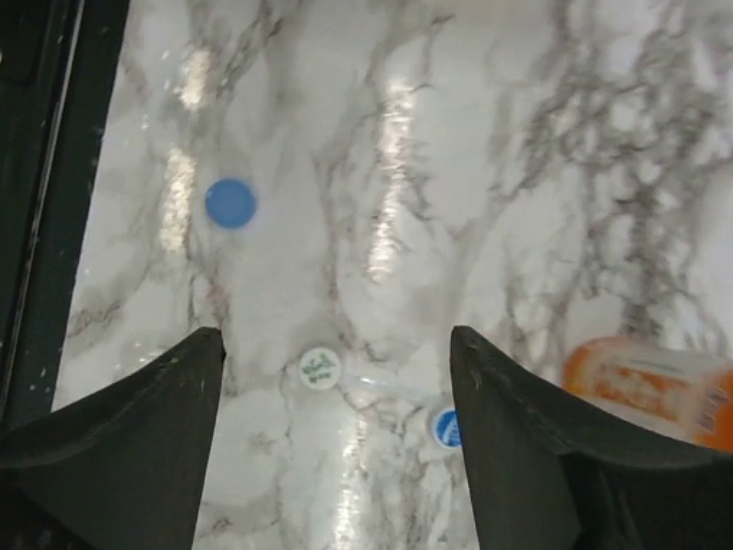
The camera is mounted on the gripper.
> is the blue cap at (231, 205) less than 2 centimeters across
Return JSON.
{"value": false}
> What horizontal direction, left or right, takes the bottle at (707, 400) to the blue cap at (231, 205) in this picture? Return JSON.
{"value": "left"}
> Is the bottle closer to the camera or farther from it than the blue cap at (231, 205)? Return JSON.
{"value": "closer"}
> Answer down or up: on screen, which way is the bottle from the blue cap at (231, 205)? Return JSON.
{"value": "down"}
